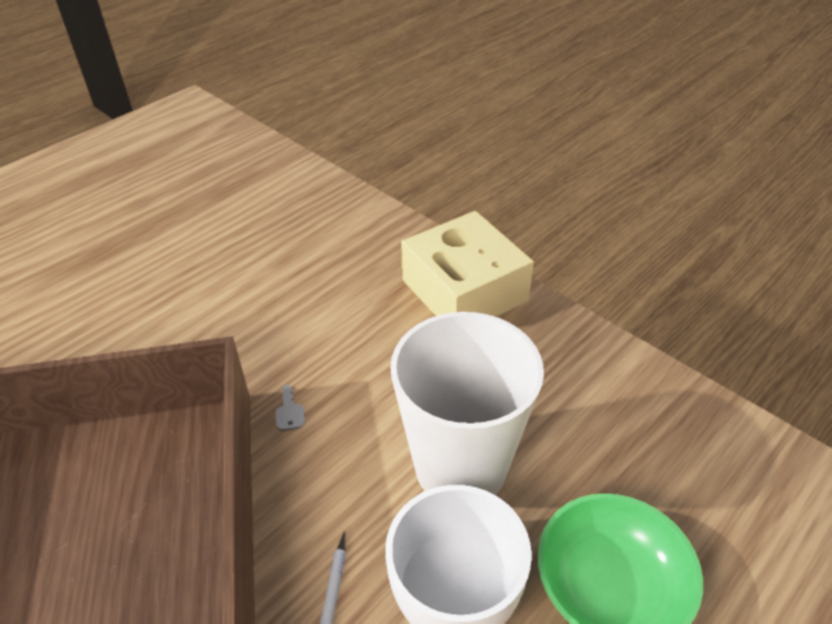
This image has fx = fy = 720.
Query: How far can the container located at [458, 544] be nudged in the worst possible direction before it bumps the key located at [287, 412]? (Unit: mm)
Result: 121 mm
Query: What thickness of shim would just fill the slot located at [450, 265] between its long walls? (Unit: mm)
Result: 15 mm
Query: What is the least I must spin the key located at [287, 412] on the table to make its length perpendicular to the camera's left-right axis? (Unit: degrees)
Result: 10 deg
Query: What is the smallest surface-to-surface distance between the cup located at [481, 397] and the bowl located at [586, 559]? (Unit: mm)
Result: 40 mm
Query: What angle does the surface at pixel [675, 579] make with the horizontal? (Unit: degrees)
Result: 46 deg
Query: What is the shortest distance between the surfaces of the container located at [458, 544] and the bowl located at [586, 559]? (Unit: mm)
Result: 8 mm
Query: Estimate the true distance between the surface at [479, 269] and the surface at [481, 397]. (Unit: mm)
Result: 124 mm
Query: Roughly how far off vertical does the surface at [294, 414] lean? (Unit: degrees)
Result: 89 deg
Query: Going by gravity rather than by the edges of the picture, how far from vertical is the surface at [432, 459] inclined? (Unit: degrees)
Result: 7 deg
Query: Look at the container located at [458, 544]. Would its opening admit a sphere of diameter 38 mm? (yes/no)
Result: yes
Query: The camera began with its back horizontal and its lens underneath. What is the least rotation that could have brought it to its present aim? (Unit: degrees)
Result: 45 deg
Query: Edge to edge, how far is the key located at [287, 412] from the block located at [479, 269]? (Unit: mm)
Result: 135 mm
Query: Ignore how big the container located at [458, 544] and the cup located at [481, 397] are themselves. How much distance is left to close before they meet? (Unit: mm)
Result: 7 mm
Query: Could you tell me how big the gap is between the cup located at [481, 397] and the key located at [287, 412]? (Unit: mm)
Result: 85 mm
